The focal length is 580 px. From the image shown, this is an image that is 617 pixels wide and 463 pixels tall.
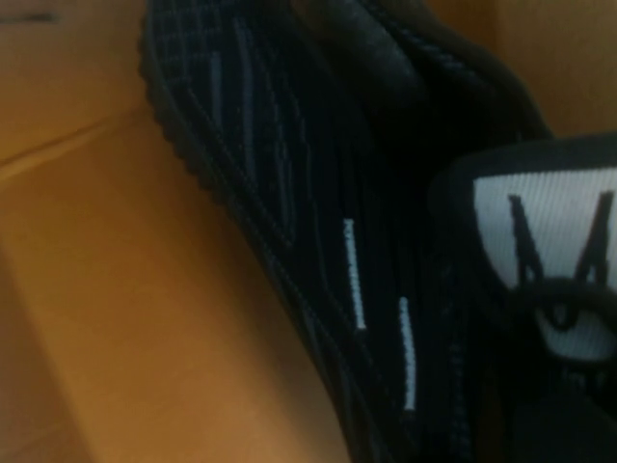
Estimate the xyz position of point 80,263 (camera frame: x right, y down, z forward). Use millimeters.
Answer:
(-92, 11, 244)

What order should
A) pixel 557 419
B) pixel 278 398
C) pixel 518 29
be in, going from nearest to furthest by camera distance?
pixel 557 419, pixel 518 29, pixel 278 398

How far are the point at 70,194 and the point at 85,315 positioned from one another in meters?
0.053

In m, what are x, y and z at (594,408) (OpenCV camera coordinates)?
(0.039, 0.023, 0.079)

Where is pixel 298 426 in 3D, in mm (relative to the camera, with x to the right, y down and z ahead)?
(-1, 79, 244)

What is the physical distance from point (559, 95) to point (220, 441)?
7.31 inches

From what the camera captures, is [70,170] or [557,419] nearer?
[557,419]

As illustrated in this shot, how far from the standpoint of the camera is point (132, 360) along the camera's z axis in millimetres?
239

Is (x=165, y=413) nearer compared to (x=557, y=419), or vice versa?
(x=557, y=419)

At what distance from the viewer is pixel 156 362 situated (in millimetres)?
241

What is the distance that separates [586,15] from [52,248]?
0.216 m

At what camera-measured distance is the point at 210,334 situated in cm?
24.8

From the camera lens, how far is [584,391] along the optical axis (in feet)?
0.276

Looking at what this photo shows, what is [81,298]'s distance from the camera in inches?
9.50

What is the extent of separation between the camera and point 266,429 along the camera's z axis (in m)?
0.243

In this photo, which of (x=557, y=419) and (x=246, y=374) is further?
(x=246, y=374)

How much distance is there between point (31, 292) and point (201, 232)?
7.3cm

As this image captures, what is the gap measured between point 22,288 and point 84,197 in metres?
0.045

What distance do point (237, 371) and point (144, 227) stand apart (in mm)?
74

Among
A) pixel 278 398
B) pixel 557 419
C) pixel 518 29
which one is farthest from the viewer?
pixel 278 398

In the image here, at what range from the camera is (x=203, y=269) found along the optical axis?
253 millimetres

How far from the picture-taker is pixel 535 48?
21.0cm

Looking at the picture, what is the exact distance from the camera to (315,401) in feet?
0.812
